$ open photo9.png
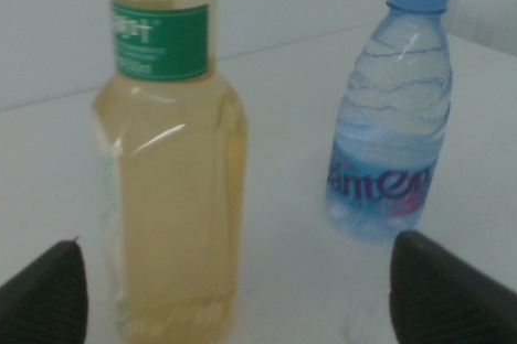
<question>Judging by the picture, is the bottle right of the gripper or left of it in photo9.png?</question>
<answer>right</answer>
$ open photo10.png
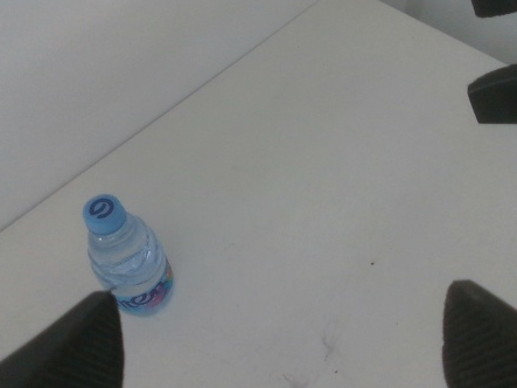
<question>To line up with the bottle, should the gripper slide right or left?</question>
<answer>left</answer>
